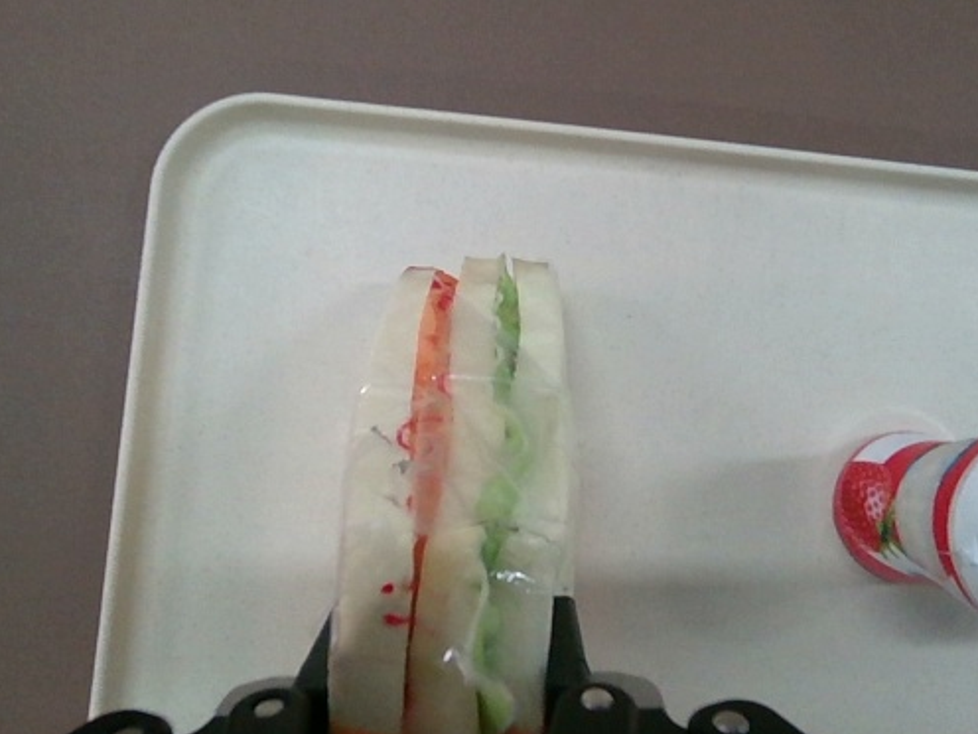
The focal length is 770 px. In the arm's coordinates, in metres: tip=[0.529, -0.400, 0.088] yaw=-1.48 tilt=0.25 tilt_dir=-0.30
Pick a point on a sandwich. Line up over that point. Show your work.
Sandwich: pixel (456, 486)
Where the gripper would land: (446, 601)
Error right in the picture ≈ 0.001 m
Error up in the picture ≈ 0.028 m
Picture right, in the arm's axes = (cos(yaw), sin(yaw)) = (cos(-1.48), sin(-1.48)) = (0.091, -0.996)
Picture up, in the arm's axes = (-sin(yaw), cos(yaw)) = (0.996, 0.091)
Move = error right · picture right + error up · picture up = 0.001 · (0.091, -0.996) + 0.028 · (0.996, 0.091) = (0.028, 0.002) m
New position = tip + move = (0.529, -0.400) + (0.028, 0.002) = (0.557, -0.398) m
Length of the move = √(0.028² + 0.002²) = 0.028 m
Lined up already (within 0.02 m)? 0.028 ≥ 0.02, so no
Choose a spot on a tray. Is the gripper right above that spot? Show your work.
Tray: pixel (754, 289)
Where the gripper would land: (446, 601)
Error right in the picture ≈ 0.107 m
Error up in the picture ≈ 0.081 m
Picture right, in the arm's axes = (cos(yaw), sin(yaw)) = (cos(-1.48), sin(-1.48)) = (0.091, -0.996)
Picture up, in the arm's axes = (-sin(yaw), cos(yaw)) = (0.996, 0.091)
Move = error right · picture right + error up · picture up = 0.107 · (0.091, -0.996) + 0.081 · (0.996, 0.091) = (0.090, -0.099) m
New position = tip + move = (0.529, -0.400) + (0.090, -0.099) = (0.619, -0.499) m
Length of the move = √(0.090² + (-0.099)²) = 0.134 m
Lined up (within 0.02 m)? 0.134 ≥ 0.02, so no
